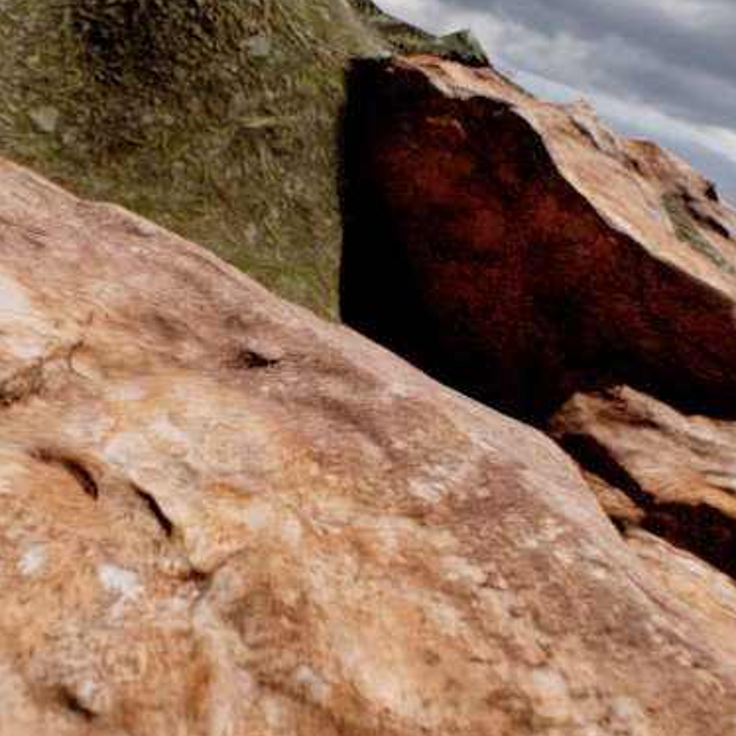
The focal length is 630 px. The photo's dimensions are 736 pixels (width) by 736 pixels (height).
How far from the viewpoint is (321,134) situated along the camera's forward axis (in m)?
30.2

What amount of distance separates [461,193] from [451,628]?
21.6 m

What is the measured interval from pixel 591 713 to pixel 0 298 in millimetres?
16166

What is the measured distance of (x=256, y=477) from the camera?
14673 millimetres

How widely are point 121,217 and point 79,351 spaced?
7.08m

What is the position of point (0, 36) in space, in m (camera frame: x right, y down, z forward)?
(-16.45, -14.87, 26.14)

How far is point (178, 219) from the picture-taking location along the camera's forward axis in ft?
79.4

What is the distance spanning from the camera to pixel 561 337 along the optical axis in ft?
91.2

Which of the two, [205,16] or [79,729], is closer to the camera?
[79,729]

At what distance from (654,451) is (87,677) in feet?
71.0

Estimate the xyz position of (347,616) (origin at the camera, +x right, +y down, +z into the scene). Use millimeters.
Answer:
(-477, 4909, 12490)

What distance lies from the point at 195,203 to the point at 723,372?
23015mm

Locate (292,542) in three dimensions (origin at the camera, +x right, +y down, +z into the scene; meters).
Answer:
(-1.69, 3.73, 13.41)

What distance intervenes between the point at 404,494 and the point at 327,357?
5212mm

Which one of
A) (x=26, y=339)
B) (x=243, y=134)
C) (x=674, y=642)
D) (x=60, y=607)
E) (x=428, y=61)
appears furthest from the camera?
(x=428, y=61)

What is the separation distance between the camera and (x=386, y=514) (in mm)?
14619

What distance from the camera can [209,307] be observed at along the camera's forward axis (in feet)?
62.6

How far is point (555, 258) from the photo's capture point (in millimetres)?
28166

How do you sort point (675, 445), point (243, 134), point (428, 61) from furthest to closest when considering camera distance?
point (428, 61) > point (243, 134) > point (675, 445)

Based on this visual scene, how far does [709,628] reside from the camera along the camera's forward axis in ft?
59.3

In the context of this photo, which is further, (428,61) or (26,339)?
(428,61)

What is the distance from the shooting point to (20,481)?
40.3 feet

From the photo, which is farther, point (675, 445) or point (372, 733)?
point (675, 445)
